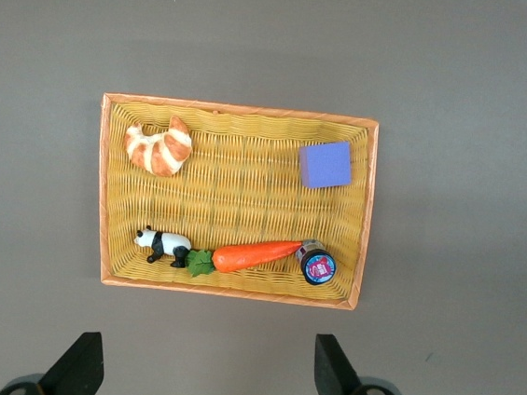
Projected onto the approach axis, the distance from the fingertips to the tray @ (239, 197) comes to 16.9 inches.
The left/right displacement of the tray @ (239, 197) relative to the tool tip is 0.9 inches right.
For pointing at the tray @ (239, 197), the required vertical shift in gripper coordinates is up.
